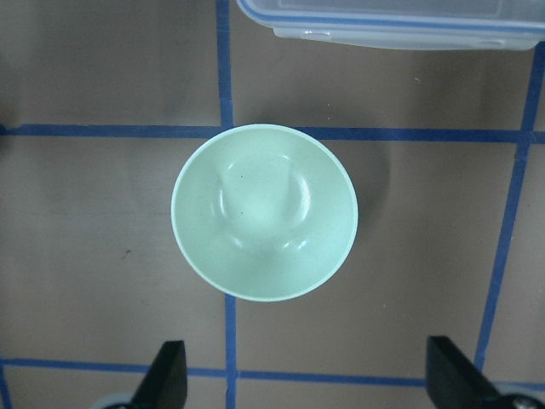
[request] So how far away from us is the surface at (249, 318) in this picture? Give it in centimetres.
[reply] Approximately 37.4 centimetres
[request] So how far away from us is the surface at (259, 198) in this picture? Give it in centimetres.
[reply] Approximately 33.4 centimetres
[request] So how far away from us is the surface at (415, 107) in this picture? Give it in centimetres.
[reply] Approximately 30.8 centimetres
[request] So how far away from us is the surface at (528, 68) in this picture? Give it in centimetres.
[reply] Approximately 29.5 centimetres
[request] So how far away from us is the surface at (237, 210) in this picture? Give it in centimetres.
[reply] Approximately 33.8 centimetres
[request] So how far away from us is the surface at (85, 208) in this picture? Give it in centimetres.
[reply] Approximately 34.8 centimetres
